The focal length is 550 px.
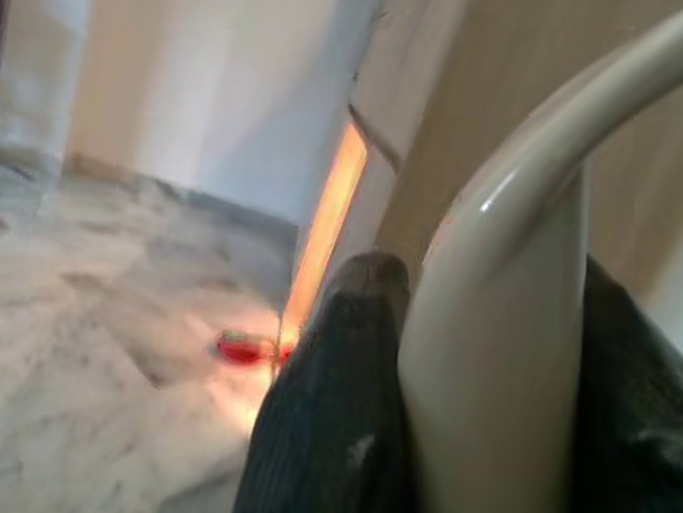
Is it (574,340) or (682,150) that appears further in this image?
(682,150)

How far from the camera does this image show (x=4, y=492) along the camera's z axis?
1025mm

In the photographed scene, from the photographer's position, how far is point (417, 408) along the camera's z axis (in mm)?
60

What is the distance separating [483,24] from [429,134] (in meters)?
0.169

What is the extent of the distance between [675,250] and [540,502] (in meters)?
0.905

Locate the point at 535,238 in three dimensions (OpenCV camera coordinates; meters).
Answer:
(0.020, -0.002, 0.057)

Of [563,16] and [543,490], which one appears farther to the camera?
[563,16]

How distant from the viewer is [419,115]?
0.813m

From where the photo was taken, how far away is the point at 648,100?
6.1 cm

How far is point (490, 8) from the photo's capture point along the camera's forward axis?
76.5 cm

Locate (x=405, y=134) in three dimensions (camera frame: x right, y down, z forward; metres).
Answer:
(0.101, -0.191, 0.858)

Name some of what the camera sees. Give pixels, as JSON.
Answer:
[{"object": "cream looped dustpan handle", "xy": [510, 336]}]

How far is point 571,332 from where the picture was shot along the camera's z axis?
60 mm

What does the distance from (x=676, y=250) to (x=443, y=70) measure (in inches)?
17.92

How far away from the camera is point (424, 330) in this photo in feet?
0.197

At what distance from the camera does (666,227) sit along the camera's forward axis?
806 mm
